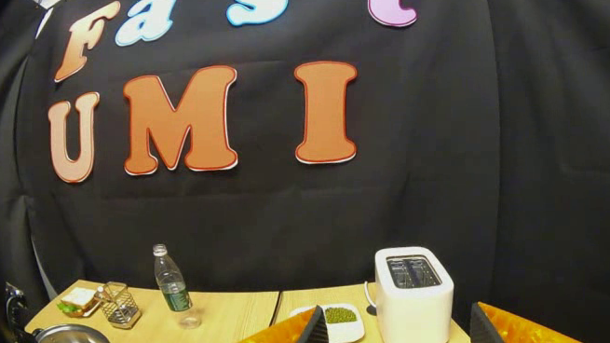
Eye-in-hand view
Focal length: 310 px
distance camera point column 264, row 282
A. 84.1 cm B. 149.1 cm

A

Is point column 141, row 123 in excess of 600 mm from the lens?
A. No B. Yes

B

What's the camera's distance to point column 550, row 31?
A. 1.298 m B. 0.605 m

B

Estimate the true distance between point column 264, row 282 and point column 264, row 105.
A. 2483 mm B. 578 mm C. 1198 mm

B

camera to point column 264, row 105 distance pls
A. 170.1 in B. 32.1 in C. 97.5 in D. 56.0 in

B

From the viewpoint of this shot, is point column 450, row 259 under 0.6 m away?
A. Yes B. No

B

